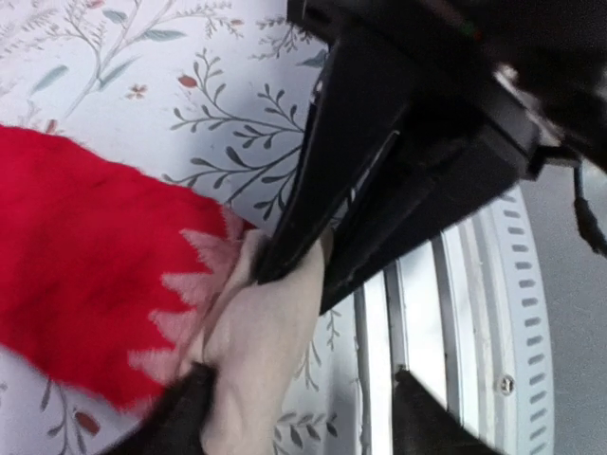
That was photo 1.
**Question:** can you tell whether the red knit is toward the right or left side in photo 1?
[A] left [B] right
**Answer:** [A] left

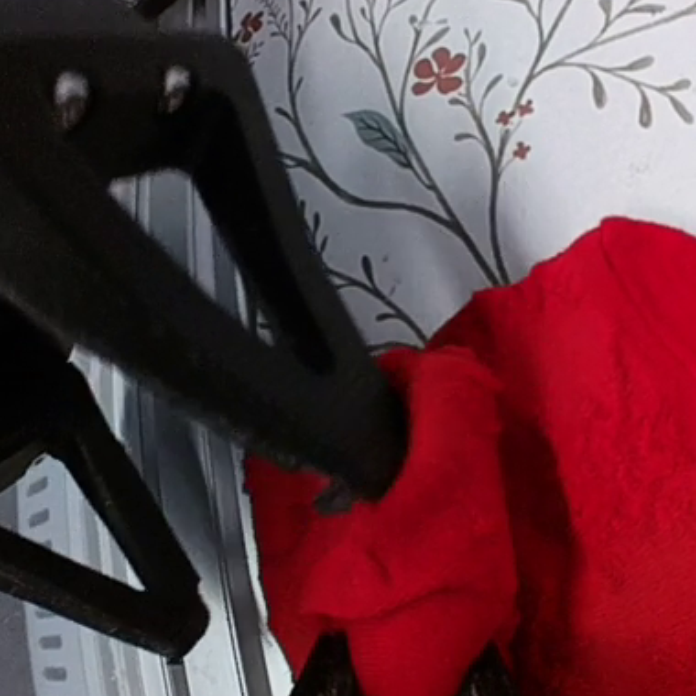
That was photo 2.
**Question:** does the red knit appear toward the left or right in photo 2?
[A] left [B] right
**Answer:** [B] right

